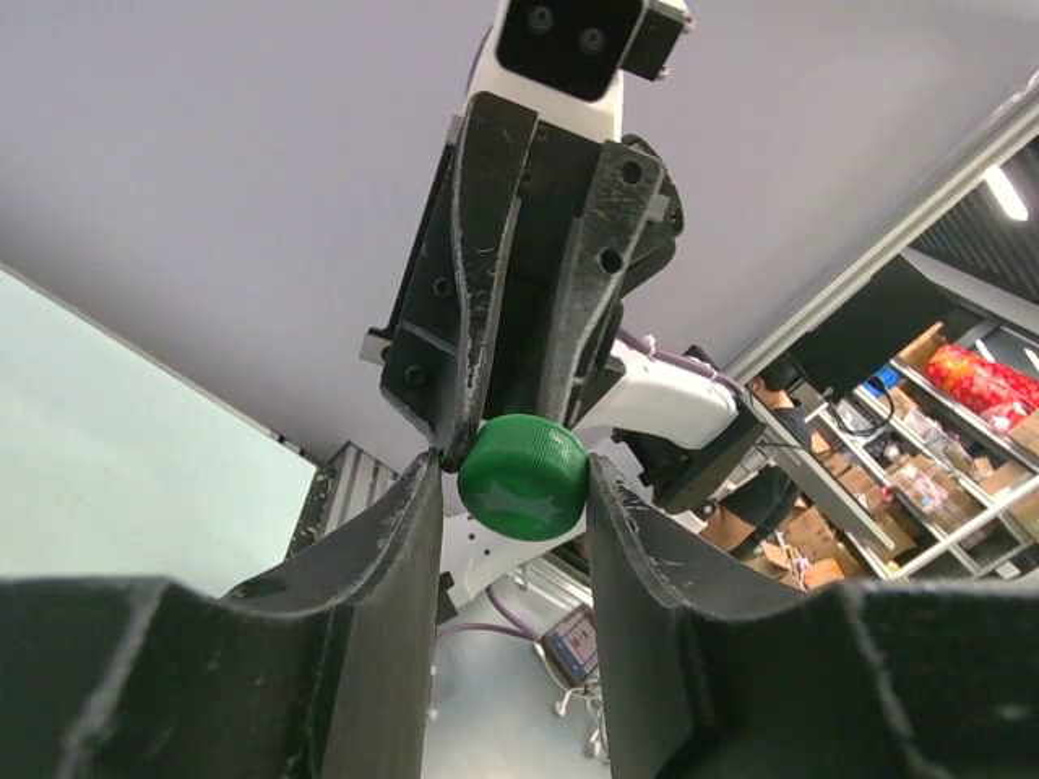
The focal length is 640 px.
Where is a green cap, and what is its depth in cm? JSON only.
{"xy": [525, 469], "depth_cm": 13.3}
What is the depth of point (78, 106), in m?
0.62
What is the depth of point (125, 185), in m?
0.66
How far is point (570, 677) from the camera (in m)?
0.79
